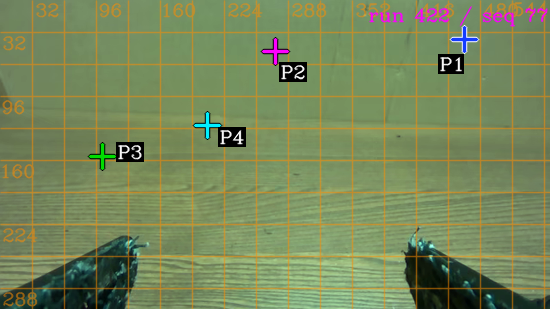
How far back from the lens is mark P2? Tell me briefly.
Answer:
It's roughly 55.9cm from the lens.
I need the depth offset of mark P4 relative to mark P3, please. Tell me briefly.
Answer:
by 12.2cm
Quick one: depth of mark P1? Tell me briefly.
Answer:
56.7cm, roughly.
